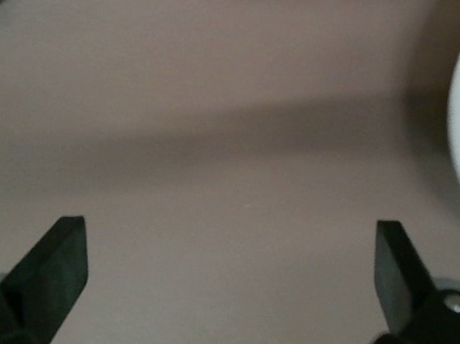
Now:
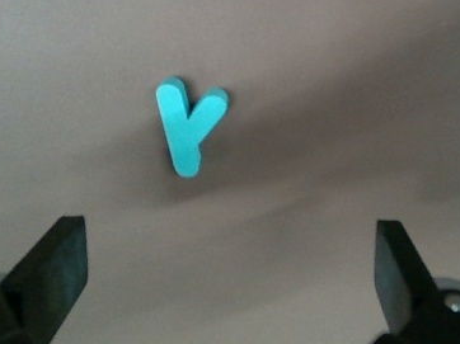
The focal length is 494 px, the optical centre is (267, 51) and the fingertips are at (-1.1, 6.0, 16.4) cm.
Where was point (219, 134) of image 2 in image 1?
[3, 6]
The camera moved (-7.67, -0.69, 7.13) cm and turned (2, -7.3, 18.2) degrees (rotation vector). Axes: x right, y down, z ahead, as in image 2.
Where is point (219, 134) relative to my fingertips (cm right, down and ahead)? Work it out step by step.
Same point in image 1: (3, 6)
Lens distortion: small
Corrected for the turn = (3, 6) rotated by (-2, 7.3, -18.2) degrees = (80, 95)
Disparity in x = 80 − 219 = -139 px
Pixels from centre = 80 − 267 = -187 px
Depth = (focal length × move right − pixels from centre × move ahead) / disparity = (494 × (-7.67) − (-187) × 7.13) / (-139) = (-3788.98 − (-1333.31)) / (-139) = -2455.67 / (-139) = 17.7 cm
Right of the camera = (x − centre x) × depth / focal length = (219 − 267) × 17.7 / 494 = -1.7 cm
Down from the camera = (y − centre y) × depth / focal length = (134 − 51) × 17.7 / 494 = 3.0 cm
Offset = (right, down, depth) − fingertips = (-1.7, 3.0, 17.7) − (-1.1, 6.0, 16.4) = (-0.6, -3.0, 1.3) cm
Is that point where the fingertips would close? no
